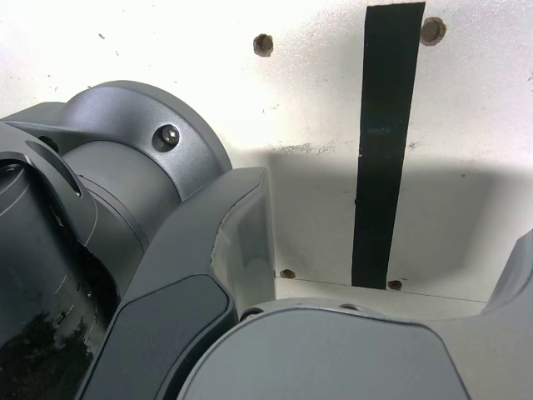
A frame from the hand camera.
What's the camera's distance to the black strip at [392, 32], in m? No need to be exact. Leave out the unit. 0.12
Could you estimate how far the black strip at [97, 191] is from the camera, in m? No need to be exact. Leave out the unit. 0.13
